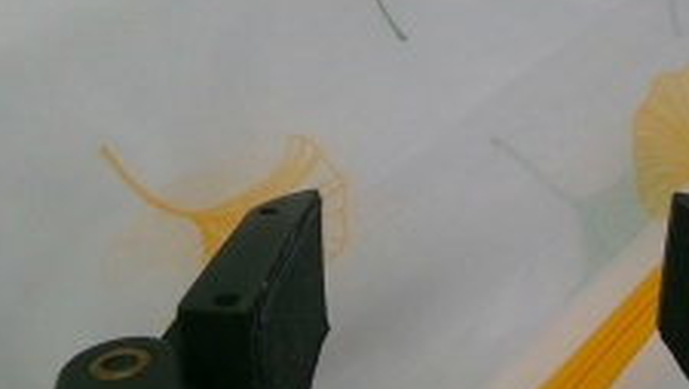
Q1. Farther one, pixel 71,261 or pixel 399,10? Return JSON.
A1. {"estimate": "pixel 399,10"}

Q2. Under 400 millimeters from the camera, pixel 96,304? Return JSON.
A2. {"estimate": true}

Q3. How big is the depth gap between pixel 592,203 and pixel 362,381 in millimetres? Return JSON.
A3. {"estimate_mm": 25}

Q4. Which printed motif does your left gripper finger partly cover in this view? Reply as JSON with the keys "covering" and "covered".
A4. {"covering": "left gripper finger", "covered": "yellow-orange ginkgo leaf print"}

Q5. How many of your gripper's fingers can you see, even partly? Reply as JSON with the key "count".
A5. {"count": 2}

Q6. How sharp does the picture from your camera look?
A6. Slightly soft and low-resolution

